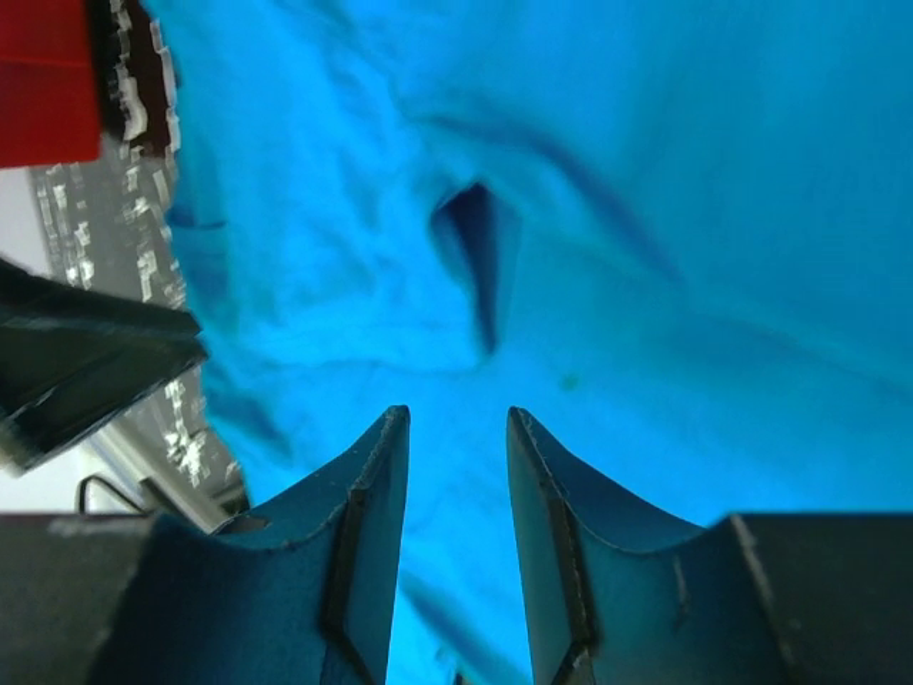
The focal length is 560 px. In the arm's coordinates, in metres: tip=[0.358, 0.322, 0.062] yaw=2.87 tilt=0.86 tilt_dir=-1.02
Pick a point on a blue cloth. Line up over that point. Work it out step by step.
Blue cloth: at (674, 274)
Where the gripper would land: (557, 367)
Offset right in the image: about 0.037 m
Offset up in the image: about 0.036 m
Image right, in the arm's axes = (cos(yaw), sin(yaw)) = (cos(2.87), sin(2.87)) = (-0.963, 0.268)
Image up, in the arm's axes = (-sin(yaw), cos(yaw)) = (-0.268, -0.963)
Move = offset right * image right + offset up * image up = 0.037 * (-0.963, 0.268) + 0.036 * (-0.268, -0.963) = (-0.045, -0.025) m
Target = tip + move = (0.358, 0.322) + (-0.045, -0.025) = (0.313, 0.297) m
Length of the move = sqrt((-0.045)^2 + (-0.025)^2) = 0.051 m
Lined up to begin with (within 0.02 m)? 0.051 >= 0.02, so no
